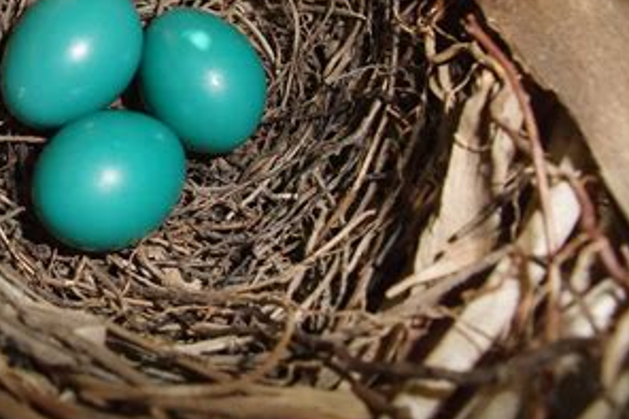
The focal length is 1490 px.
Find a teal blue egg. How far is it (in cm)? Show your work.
Pixel: (107, 179)
Endpoints: (41, 220), (177, 139)
Span in pixels = sqrt((177 - 41)^2 + (220 - 139)^2) = 158 px
Physical span: about 2.6 cm
Depth = focal length * physical span / span in pixels = 1490 * 2.6 / 158 = 24.5 cm
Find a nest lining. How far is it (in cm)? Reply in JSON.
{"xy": [226, 203], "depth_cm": 27.1}
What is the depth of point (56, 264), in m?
0.27
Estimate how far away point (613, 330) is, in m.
0.20
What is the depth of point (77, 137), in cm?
25.4
